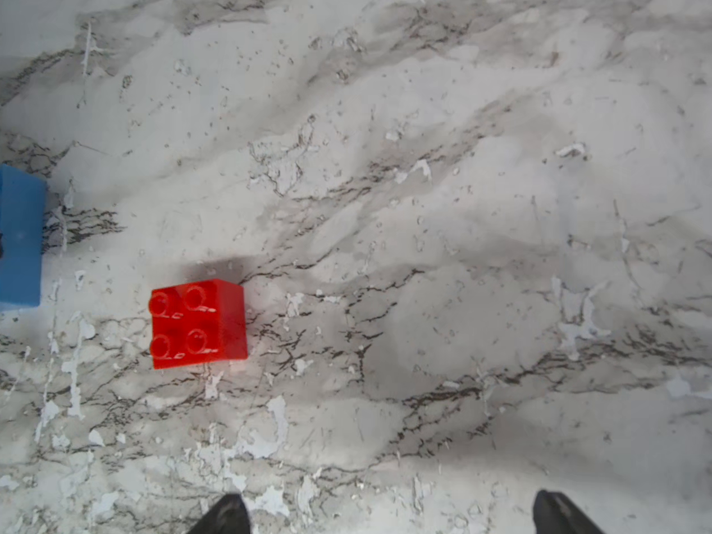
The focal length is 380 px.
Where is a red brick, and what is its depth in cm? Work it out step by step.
Location: (198, 324)
Edges: (192, 282), (201, 363)
Span in pixels = sqrt((201 - 192)^2 + (363 - 282)^2) = 81 px
Real span ≈ 3.1 cm
Depth = focal length * real span / span in pixels = 380 * 3.1 / 81 = 14.5 cm
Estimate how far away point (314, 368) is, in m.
0.163
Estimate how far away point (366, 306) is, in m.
0.162
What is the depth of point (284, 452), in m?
0.160
